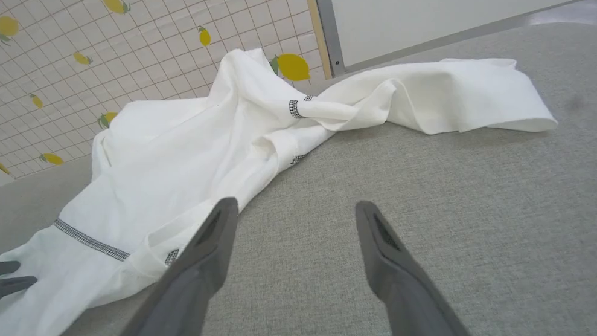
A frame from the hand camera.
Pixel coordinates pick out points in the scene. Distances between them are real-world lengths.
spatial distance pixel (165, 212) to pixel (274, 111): 14.3 cm
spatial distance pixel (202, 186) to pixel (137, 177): 6.8 cm
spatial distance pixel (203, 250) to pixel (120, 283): 18.6 cm
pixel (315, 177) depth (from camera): 26.6 cm
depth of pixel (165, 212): 26.3 cm
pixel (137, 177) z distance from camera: 28.2 cm
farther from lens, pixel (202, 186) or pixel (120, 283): pixel (202, 186)
